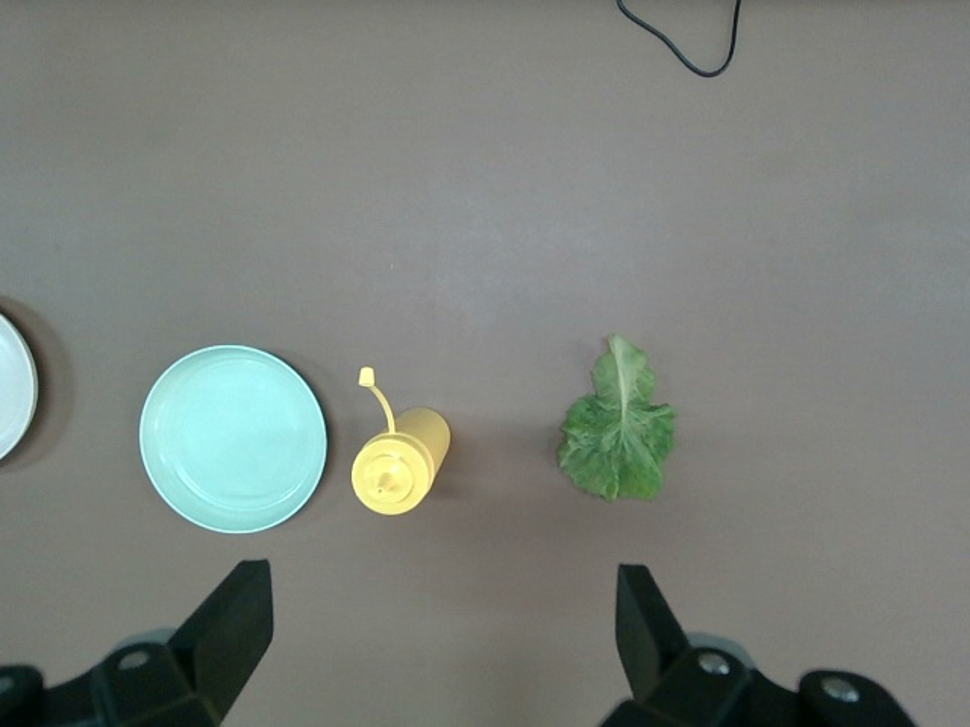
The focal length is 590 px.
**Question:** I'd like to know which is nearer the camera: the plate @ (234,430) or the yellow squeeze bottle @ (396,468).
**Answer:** That would be the yellow squeeze bottle.

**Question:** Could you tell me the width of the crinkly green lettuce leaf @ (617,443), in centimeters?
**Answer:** It's about 10.7cm across.

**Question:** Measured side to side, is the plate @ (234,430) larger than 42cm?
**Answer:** no

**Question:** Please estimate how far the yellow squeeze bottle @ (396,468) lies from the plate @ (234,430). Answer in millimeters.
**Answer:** Approximately 266mm.

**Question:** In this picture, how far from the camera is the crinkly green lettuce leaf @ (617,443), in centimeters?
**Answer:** Looks like 59.9cm.

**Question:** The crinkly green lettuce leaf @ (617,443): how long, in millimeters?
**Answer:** About 155mm.

